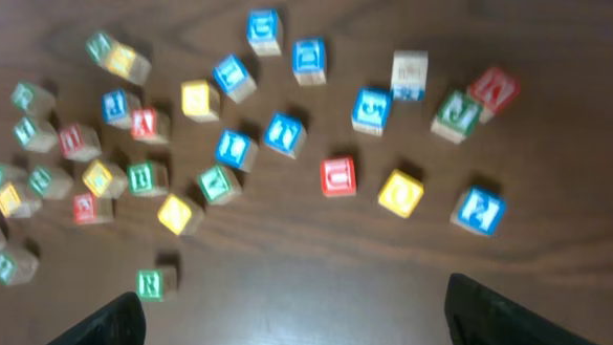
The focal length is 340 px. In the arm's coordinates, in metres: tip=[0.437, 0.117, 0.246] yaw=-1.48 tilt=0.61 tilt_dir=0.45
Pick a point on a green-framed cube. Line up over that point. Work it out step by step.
Green-framed cube: at (217, 181)
Going straight down, the gripper lands at: (343, 257)
Offset right in the image ~ -0.123 m
Offset up in the image ~ 0.073 m
Image right, in the arm's axes = (cos(yaw), sin(yaw)) = (cos(-1.48), sin(-1.48)) = (0.091, -0.996)
Image up, in the arm's axes = (-sin(yaw), cos(yaw)) = (0.996, 0.091)
Move = offset right * image right + offset up * image up = -0.123 * (0.091, -0.996) + 0.073 * (0.996, 0.091) = (0.062, 0.129) m
Target = tip + move = (0.437, 0.117) + (0.062, 0.129) = (0.499, 0.246) m
Length of the move = sqrt(0.062**2 + 0.129**2) = 0.143 m
Lined up before the move (within 0.02 m)? 0.143 >= 0.02, so no
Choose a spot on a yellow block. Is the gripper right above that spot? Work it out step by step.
Yellow block: at (401, 193)
Going straight down, the gripper lands at: (343, 257)
Offset right in the image ~ 0.055 m
Offset up in the image ~ 0.059 m
Image right, in the arm's axes = (cos(yaw), sin(yaw)) = (cos(-1.48), sin(-1.48)) = (0.091, -0.996)
Image up, in the arm's axes = (-sin(yaw), cos(yaw)) = (0.996, 0.091)
Move = offset right * image right + offset up * image up = 0.055 * (0.091, -0.996) + 0.059 * (0.996, 0.091) = (0.064, -0.049) m
Target = tip + move = (0.437, 0.117) + (0.064, -0.049) = (0.501, 0.068) m
Length of the move = sqrt(0.064**2 + (-0.049)**2) = 0.081 m
Lined up (within 0.02 m)? 0.081 >= 0.02, so no
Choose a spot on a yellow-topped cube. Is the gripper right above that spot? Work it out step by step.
Yellow-topped cube: at (200, 99)
Going straight down, the gripper lands at: (343, 257)
Offset right in the image ~ -0.144 m
Offset up in the image ~ 0.162 m
Image right, in the arm's axes = (cos(yaw), sin(yaw)) = (cos(-1.48), sin(-1.48)) = (0.091, -0.996)
Image up, in the arm's axes = (-sin(yaw), cos(yaw)) = (0.996, 0.091)
Move = offset right * image right + offset up * image up = -0.144 * (0.091, -0.996) + 0.162 * (0.996, 0.091) = (0.148, 0.158) m
Target = tip + move = (0.437, 0.117) + (0.148, 0.158) = (0.585, 0.275) m
Length of the move = sqrt(0.148**2 + 0.158**2) = 0.216 m
Lined up (within 0.02 m)? 0.216 >= 0.02, so no
